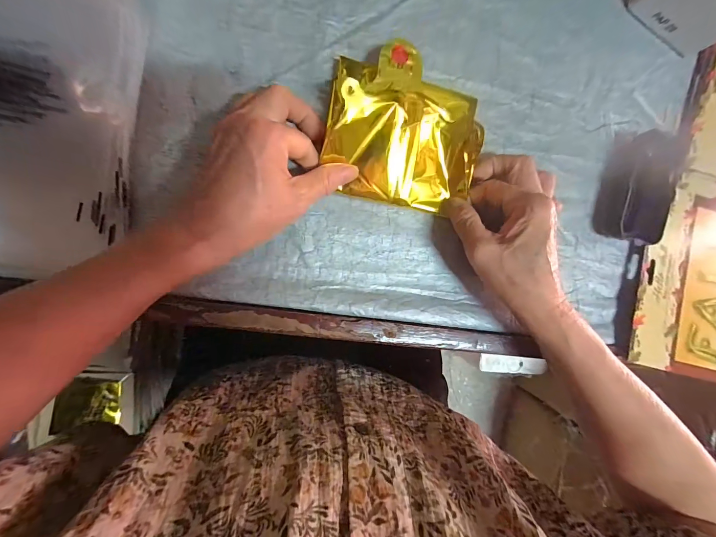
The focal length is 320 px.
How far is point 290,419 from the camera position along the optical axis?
0.25m

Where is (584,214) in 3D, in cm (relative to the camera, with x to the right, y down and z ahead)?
(23.8, -5.7, 33.2)

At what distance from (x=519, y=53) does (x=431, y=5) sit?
99 millimetres

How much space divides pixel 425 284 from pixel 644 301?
9.13 inches

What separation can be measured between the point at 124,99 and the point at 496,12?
34.2 cm

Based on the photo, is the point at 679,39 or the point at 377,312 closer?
the point at 377,312

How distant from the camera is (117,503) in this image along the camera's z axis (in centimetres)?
16.4

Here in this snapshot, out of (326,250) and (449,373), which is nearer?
(326,250)

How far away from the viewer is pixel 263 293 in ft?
0.90

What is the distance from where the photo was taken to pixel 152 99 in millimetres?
255

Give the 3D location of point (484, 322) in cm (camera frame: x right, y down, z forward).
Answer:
(12.3, 5.3, 30.9)

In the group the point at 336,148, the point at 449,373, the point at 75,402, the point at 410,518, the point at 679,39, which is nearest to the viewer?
the point at 410,518

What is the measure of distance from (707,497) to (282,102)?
446 millimetres

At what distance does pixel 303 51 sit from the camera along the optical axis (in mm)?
278

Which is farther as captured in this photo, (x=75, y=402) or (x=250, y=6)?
(x=75, y=402)

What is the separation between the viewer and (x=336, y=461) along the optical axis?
21.4 cm

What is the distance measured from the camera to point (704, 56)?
33.7cm

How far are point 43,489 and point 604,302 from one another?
0.48 m

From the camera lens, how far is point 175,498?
0.595 ft

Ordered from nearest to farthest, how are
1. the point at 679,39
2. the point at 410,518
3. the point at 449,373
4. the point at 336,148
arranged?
the point at 410,518, the point at 336,148, the point at 679,39, the point at 449,373

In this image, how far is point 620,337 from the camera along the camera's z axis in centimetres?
33.1

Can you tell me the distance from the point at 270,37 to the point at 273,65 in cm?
2.3

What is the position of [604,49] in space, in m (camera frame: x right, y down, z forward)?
(0.252, -0.224, 0.324)
